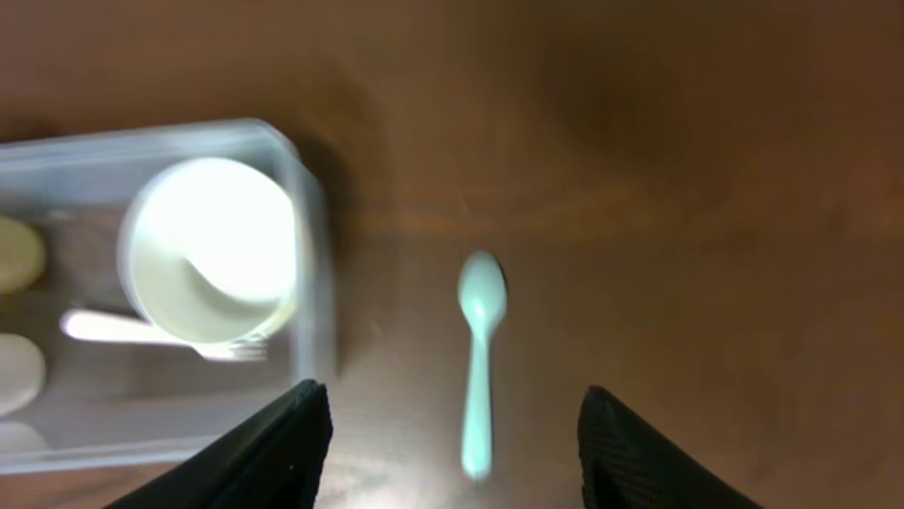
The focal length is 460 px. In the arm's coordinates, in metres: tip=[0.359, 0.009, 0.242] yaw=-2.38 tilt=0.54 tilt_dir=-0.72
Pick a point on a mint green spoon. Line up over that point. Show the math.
Mint green spoon: at (482, 297)
Where the gripper would land: (466, 335)
Offset right in the image ~ 0.011 m
Offset up in the image ~ 0.028 m
Image right, in the arm's axes = (cos(yaw), sin(yaw)) = (cos(-2.38), sin(-2.38)) = (-0.724, -0.690)
Image up, in the arm's axes = (-sin(yaw), cos(yaw)) = (0.690, -0.724)
Move = offset right * image right + offset up * image up = 0.011 * (-0.724, -0.690) + 0.028 * (0.690, -0.724) = (0.011, -0.028) m
New position = tip + move = (0.359, 0.009) + (0.011, -0.028) = (0.370, -0.019) m
Distance to move = sqrt(0.011**2 + (-0.028)**2) = 0.030 m
Lined up before moving (within 0.02 m)? 0.030 >= 0.02, so no
